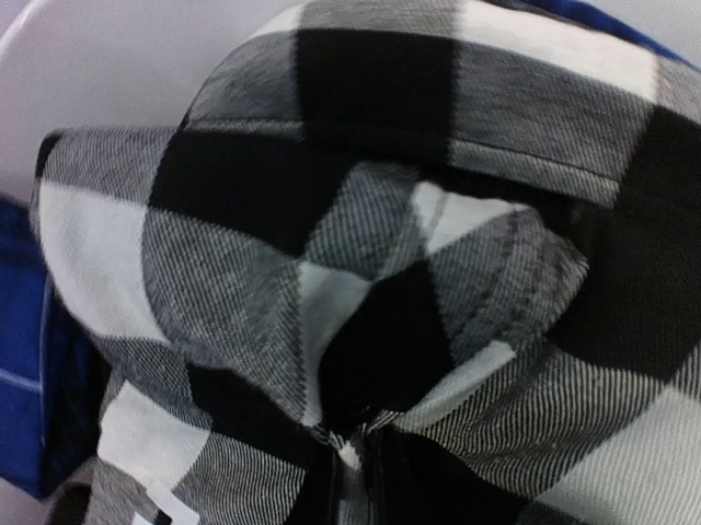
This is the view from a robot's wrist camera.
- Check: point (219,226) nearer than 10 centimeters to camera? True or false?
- True
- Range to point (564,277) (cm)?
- 7.1 centimeters
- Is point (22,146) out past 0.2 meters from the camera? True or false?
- False
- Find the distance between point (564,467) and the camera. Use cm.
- 6.9 centimeters
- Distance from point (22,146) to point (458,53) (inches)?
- 5.9 inches
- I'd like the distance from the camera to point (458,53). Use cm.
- 7.2 centimeters
